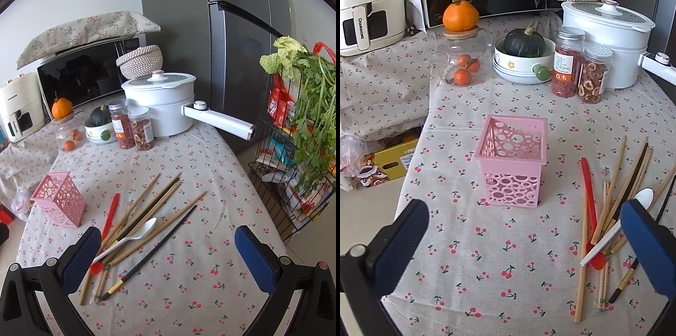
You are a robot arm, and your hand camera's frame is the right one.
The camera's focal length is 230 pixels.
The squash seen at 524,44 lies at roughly 0.485 m from the camera.
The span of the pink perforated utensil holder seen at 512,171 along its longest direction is 0.119 m.
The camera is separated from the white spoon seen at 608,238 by 0.245 m.
